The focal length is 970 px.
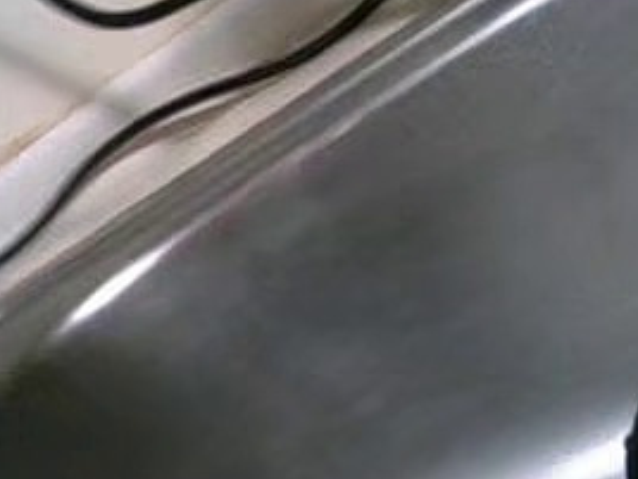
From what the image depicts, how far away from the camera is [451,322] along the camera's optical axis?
0.358 m

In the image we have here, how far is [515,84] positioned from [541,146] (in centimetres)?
2.3

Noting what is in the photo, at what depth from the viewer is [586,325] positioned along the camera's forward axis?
0.357 metres

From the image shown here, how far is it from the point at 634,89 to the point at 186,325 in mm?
173

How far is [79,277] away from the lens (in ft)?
1.190

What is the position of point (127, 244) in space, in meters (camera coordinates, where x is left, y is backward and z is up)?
(0.073, -0.358, -0.002)

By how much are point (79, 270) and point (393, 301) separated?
121 millimetres

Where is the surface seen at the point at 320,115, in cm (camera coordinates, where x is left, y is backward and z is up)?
(0.0, -34.2, 4.3)

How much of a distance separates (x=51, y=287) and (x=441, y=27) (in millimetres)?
176

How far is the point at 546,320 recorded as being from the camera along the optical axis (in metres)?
0.357

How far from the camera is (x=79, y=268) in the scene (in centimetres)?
36.7

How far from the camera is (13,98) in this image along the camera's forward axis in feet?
1.447

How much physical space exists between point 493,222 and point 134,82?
0.596 ft

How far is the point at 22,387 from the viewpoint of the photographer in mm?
333

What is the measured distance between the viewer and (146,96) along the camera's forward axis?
1.409ft

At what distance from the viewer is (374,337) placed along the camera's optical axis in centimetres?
36.0

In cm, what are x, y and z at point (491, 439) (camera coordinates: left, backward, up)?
(-6.7, -37.4, -7.9)

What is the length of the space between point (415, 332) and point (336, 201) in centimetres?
5.9
